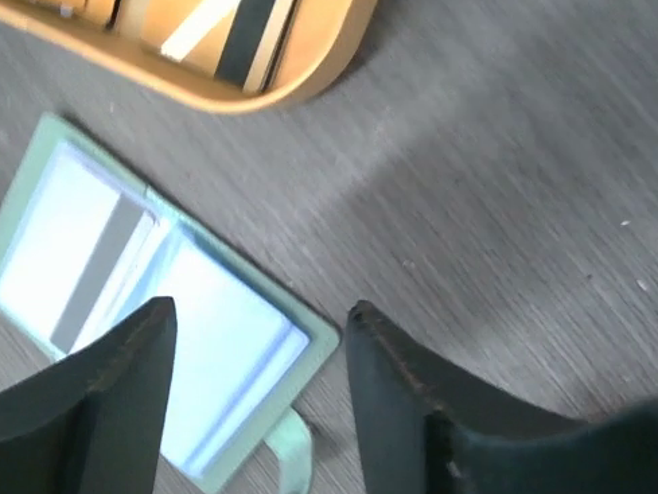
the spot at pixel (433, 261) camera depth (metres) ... 0.217
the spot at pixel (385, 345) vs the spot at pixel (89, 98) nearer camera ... spot at pixel (385, 345)
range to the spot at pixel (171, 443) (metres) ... 0.257
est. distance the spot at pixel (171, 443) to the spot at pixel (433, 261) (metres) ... 0.143
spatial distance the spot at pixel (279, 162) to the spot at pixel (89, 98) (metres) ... 0.090
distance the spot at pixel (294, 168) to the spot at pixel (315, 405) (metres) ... 0.098
